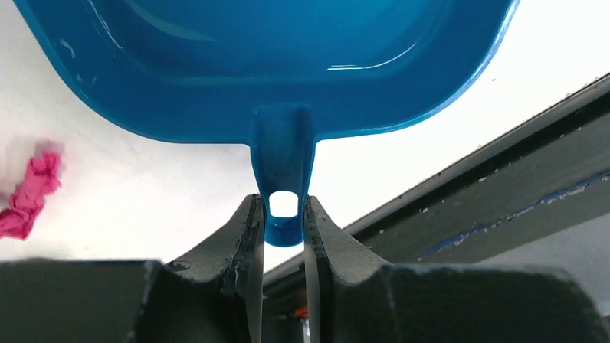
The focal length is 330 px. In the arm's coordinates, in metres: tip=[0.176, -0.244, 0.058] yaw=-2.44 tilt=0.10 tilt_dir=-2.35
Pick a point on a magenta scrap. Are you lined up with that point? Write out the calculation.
Magenta scrap: pixel (22, 200)
Going straight down, the gripper lands at: (286, 204)
Error right in the picture ~ -0.145 m
Error up in the picture ~ -0.027 m
Picture right, in the arm's axes = (cos(yaw), sin(yaw)) = (cos(-2.44), sin(-2.44)) = (-0.764, -0.645)
Picture up, in the arm's axes = (-sin(yaw), cos(yaw)) = (0.645, -0.764)
Move = error right * picture right + error up * picture up = -0.145 * (-0.764, -0.645) + (-0.027) * (0.645, -0.764) = (0.093, 0.114) m
Goal = tip + move = (0.176, -0.244) + (0.093, 0.114) = (0.269, -0.130) m
Distance to move = sqrt(0.093**2 + 0.114**2) = 0.147 m
Lined up (within 0.02 m)? 0.147 >= 0.02, so no
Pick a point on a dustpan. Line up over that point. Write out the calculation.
Dustpan: pixel (267, 44)
Going straight down, the gripper lands at: (286, 204)
Error right in the picture ~ -0.004 m
Error up in the picture ~ 0.059 m
Picture right, in the arm's axes = (cos(yaw), sin(yaw)) = (cos(-2.44), sin(-2.44)) = (-0.764, -0.645)
Picture up, in the arm's axes = (-sin(yaw), cos(yaw)) = (0.645, -0.764)
Move = error right * picture right + error up * picture up = -0.004 * (-0.764, -0.645) + 0.059 * (0.645, -0.764) = (0.041, -0.042) m
Goal = tip + move = (0.176, -0.244) + (0.041, -0.042) = (0.217, -0.286) m
Distance to move = sqrt(0.041**2 + (-0.042)**2) = 0.059 m
Lined up before the move (within 0.02 m)? 0.059 >= 0.02, so no
